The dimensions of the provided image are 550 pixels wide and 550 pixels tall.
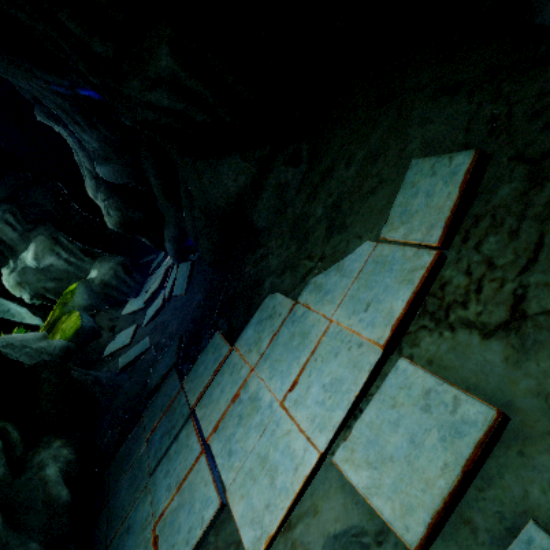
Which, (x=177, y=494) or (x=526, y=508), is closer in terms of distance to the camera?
(x=526, y=508)

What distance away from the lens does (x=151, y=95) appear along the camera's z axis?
6282 millimetres

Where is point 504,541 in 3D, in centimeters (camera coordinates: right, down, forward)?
(101, 116, 197)

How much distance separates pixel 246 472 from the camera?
3.56 metres

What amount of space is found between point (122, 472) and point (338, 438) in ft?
13.3

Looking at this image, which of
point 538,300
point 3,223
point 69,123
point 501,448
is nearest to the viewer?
point 501,448

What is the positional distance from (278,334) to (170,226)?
618 cm

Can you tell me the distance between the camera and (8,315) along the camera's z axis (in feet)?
47.3

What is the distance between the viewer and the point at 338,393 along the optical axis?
3.17 m

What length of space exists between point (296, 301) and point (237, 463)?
1.56m

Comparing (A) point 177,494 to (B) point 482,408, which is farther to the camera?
(A) point 177,494

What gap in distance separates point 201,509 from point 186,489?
1.52 ft

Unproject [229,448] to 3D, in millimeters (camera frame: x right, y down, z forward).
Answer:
(-387, 1506, 4032)

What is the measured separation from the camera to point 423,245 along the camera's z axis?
3285 millimetres

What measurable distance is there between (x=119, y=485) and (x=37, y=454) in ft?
4.41

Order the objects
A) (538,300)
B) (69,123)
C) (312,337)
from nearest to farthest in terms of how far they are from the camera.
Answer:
1. (538,300)
2. (312,337)
3. (69,123)

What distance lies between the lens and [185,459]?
4.56 m

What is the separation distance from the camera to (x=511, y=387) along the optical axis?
2.30 m

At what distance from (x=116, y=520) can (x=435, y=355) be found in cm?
427

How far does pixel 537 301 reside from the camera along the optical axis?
7.92 ft

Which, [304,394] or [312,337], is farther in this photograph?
[312,337]

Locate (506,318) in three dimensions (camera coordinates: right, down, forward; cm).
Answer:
(136, 25, 251)

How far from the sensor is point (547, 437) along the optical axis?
2075 millimetres
